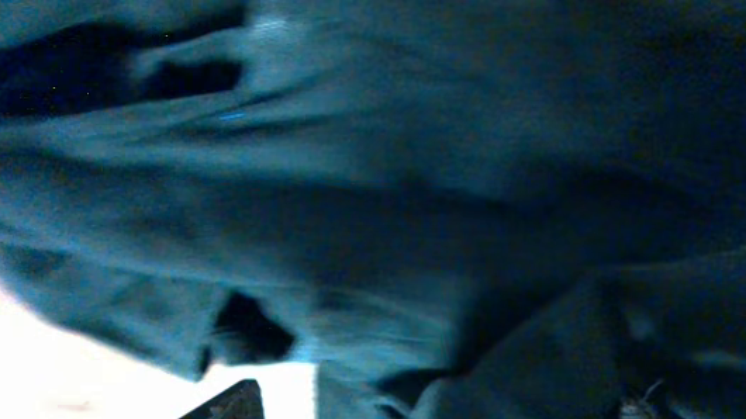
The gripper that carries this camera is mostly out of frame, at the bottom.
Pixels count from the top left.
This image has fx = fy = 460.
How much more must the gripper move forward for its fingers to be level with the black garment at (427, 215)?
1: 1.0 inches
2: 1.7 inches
2
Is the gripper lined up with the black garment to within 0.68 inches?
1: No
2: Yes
1
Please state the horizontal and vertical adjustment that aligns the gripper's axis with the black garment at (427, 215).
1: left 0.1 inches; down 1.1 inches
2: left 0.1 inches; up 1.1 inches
2
